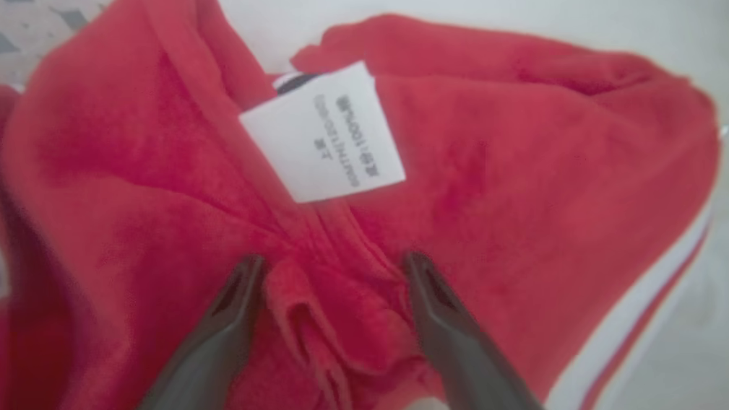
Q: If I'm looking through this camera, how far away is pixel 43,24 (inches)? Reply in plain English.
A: The camera is separated from pixel 43,24 by 3.8 inches.
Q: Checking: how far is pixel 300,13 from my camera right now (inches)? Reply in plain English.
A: Pixel 300,13 has a depth from the camera of 4.8 inches.
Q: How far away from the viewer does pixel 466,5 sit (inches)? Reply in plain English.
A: Looking through the camera, pixel 466,5 is about 5.1 inches away.
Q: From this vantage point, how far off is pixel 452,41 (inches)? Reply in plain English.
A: Pixel 452,41 sits 4.9 inches from the camera.
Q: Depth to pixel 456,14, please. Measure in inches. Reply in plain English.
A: The z-distance from the camera to pixel 456,14 is 5.1 inches.
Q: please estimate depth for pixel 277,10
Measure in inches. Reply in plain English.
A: Measured from the camera, pixel 277,10 is 4.8 inches away.
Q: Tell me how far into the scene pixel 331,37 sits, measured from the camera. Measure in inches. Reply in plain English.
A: Pixel 331,37 has a depth from the camera of 4.8 inches.
